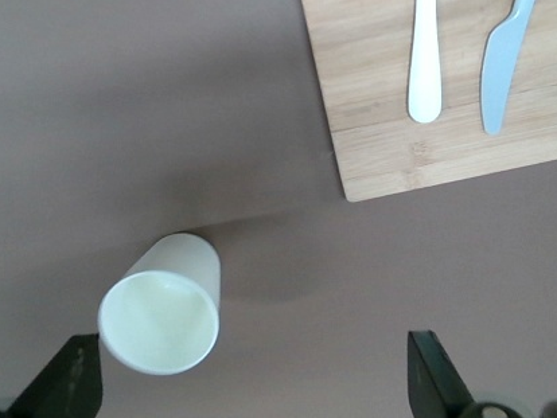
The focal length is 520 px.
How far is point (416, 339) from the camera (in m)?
0.142
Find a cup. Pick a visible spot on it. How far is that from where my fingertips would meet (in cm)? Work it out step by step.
Where the fingertips would meet: at (253, 340), depth ≈ 16.4 cm
Cup: at (158, 320), depth ≈ 38.3 cm
Forward = object depth - fingertip depth = 38.3 - 16.4 = 21.9 cm
Right of the fingertips ≈ -8.5 cm
Down from the fingertips ≈ 6.5 cm
Distance = √(forward² + right² + down²) = √(21.9² + (-8.5)² + 6.5²) = 24.4 cm
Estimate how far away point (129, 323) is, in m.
0.362
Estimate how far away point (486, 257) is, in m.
0.405
